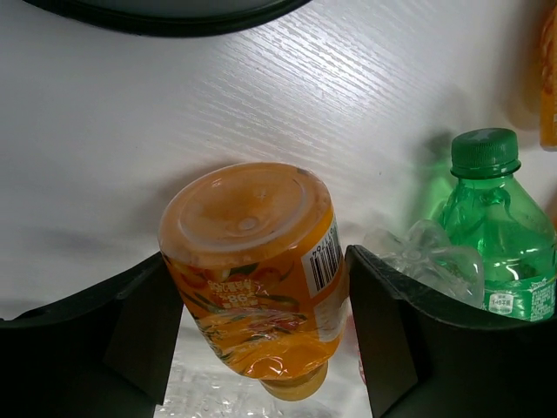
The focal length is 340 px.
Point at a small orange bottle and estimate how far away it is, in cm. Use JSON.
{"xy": [248, 253], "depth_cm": 10.4}
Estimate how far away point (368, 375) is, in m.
0.113
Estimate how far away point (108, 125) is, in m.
0.137
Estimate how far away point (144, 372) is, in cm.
9.9
